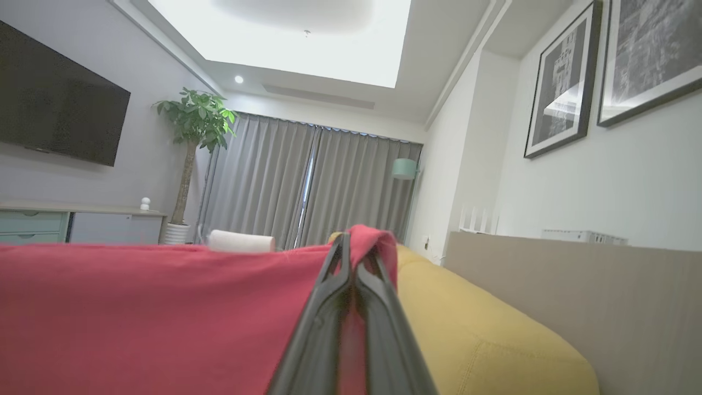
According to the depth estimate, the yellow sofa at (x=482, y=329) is 56 cm from the camera.
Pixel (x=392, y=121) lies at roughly 369 cm from the camera.
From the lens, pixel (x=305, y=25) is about 235 cm away.
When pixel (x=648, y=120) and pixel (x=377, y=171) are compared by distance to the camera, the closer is pixel (x=648, y=120).
